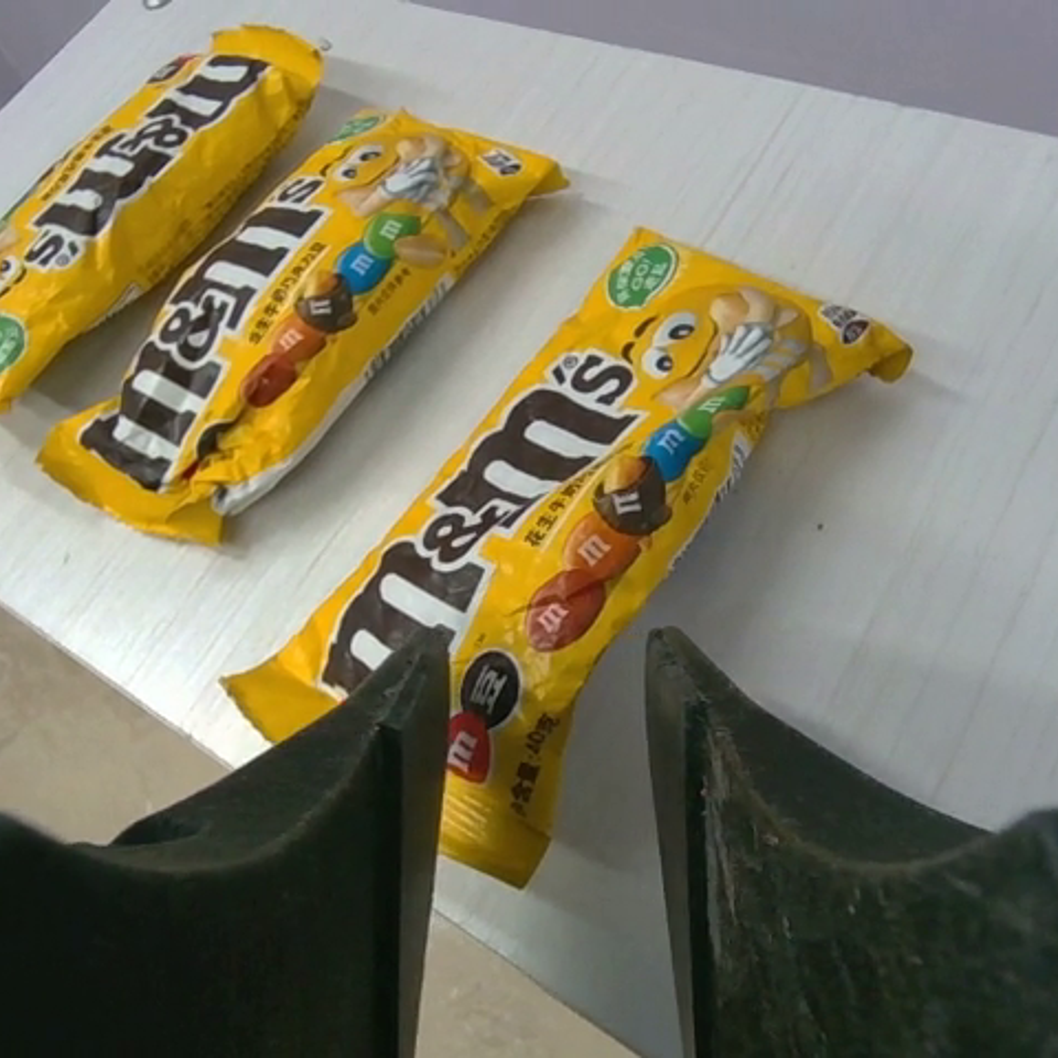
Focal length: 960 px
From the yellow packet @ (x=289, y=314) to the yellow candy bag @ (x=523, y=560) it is 3 inches.
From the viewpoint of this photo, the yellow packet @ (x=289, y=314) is 8 inches away.
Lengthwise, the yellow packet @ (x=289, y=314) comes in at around 5 inches.
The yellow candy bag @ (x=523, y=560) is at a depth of 6 inches.
